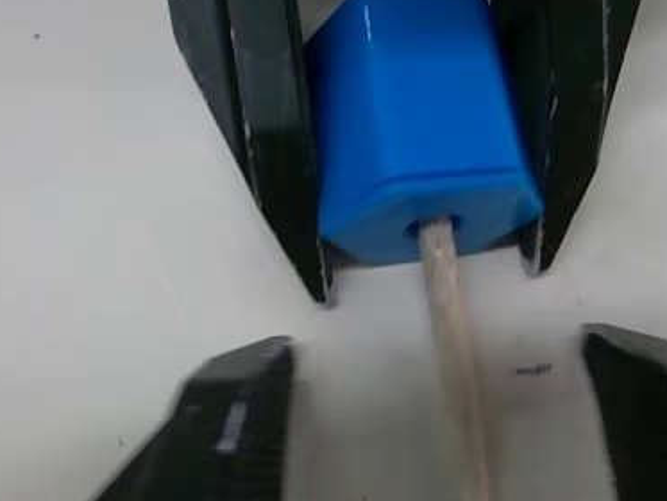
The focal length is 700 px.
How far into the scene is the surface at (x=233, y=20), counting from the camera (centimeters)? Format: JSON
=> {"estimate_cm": 9.1}
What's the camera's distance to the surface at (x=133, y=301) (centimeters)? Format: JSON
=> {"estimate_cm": 10.8}
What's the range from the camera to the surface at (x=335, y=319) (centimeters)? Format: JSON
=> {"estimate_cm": 10.6}
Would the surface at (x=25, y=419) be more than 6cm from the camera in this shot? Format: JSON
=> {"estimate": true}
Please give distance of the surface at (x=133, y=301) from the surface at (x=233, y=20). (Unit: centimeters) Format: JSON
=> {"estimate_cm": 4.4}
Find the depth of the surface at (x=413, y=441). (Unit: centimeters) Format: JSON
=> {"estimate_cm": 9.8}
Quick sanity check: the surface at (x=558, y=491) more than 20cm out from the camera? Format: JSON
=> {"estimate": false}
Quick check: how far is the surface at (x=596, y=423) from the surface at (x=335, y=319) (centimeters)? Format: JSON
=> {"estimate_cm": 4.1}
